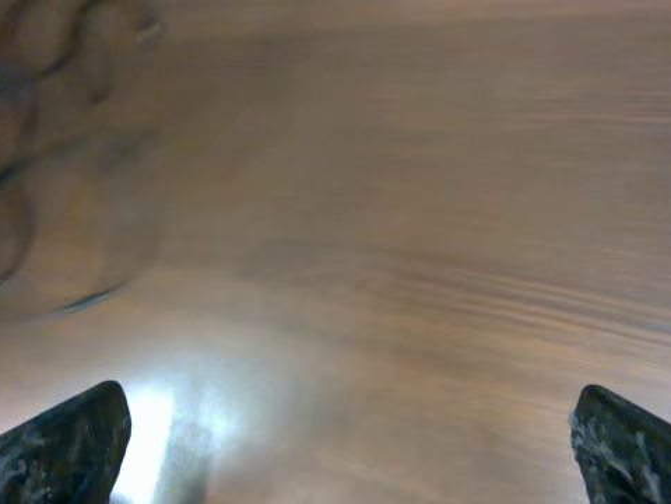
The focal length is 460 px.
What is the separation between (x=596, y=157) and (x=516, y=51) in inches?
4.79

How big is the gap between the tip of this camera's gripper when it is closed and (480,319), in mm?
338

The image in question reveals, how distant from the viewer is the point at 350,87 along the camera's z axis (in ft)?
1.535

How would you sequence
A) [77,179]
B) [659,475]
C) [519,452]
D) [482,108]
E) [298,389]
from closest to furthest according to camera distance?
[659,475] → [519,452] → [482,108] → [298,389] → [77,179]

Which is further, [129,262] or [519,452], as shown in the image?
[129,262]

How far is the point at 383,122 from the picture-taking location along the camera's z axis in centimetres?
45.2

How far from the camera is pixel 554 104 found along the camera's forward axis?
39.3 cm

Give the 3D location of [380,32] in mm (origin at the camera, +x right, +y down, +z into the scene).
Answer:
(47, -223, 458)

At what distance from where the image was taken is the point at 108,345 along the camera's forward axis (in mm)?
573

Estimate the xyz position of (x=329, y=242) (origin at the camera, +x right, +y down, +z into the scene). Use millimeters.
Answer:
(-6, -9, 467)

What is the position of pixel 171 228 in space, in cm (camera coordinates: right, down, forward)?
(-19.5, -2.7, 54.6)

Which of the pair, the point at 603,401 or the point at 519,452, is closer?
the point at 603,401

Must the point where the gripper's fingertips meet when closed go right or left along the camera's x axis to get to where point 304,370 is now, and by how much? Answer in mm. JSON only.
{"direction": "left", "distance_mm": 35}

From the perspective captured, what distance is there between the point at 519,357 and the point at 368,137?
0.253 m

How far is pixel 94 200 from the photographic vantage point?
596 millimetres

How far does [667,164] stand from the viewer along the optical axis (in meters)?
0.357

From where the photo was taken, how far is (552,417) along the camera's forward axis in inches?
14.91

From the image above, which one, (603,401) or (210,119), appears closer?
(603,401)

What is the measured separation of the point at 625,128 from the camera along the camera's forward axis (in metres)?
0.370

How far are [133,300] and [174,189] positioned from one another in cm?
14.4

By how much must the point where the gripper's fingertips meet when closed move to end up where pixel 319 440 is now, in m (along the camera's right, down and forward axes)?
(-0.019, 0.156, 0.364)

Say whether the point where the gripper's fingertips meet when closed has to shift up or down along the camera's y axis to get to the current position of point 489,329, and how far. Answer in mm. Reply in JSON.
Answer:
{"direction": "down", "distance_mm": 35}

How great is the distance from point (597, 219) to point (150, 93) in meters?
0.522

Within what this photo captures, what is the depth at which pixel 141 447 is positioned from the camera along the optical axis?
1.784 ft

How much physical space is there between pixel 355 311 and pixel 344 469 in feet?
0.513

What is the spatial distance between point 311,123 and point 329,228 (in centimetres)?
11.5

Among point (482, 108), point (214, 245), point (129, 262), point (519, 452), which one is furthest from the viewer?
point (129, 262)
